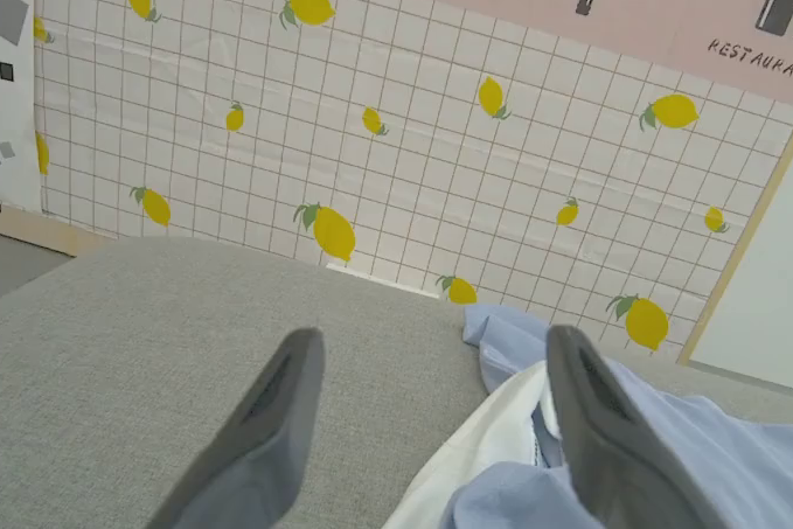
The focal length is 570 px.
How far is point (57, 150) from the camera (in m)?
1.074
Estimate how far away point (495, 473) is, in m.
0.268
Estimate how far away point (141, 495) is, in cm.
26.7
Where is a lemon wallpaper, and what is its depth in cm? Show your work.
Pixel: (291, 111)
Opposite edges: (36, 55), (739, 235)
Size in pixels = √((739 - 36)² + (235 - 55)²) = 726 px
Physical size ≈ 126.4 cm
Depth = focal length × physical size / size in pixels = 570 × 126.4 / 726 = 99.2 cm
